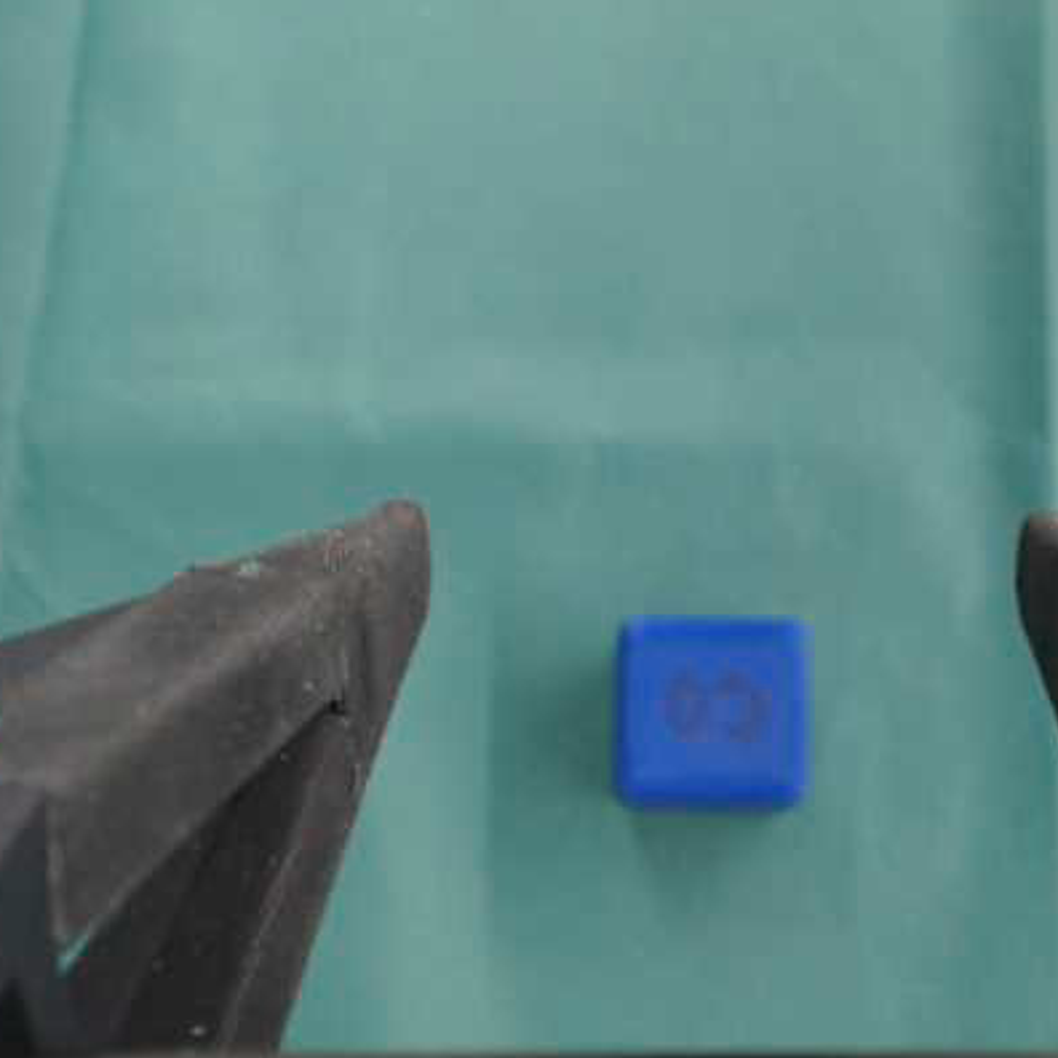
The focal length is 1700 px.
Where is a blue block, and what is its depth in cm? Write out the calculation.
Position in the image: (717, 712)
Opposite edges: (613, 714), (810, 714)
Apparent size = 810 − 613 = 197 px
Physical size ≈ 4.1 cm
Depth = focal length × physical size ÷ apparent size = 1700 × 4.1 ÷ 197 = 35.4 cm
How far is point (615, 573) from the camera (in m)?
0.398
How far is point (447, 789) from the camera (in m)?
0.384
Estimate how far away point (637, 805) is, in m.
0.347
